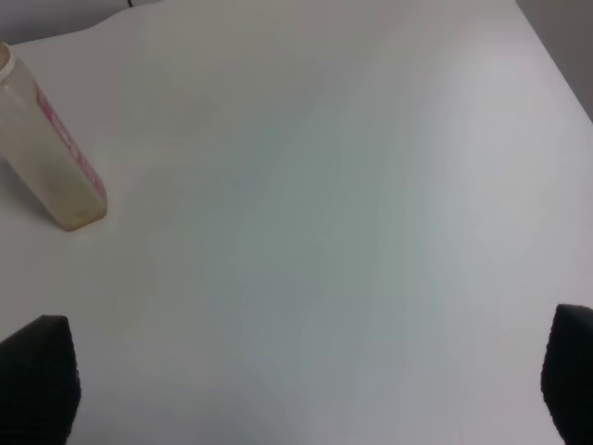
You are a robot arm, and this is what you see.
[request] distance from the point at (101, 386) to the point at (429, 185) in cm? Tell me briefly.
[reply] Estimated: 26.7 cm.
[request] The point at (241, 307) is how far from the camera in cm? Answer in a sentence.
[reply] I'd estimate 37.9 cm.
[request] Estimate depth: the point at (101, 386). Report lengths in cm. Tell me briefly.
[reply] Estimated at 35.3 cm.
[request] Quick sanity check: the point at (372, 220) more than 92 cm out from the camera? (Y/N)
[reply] N.
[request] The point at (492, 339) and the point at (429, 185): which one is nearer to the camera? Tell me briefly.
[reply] the point at (492, 339)
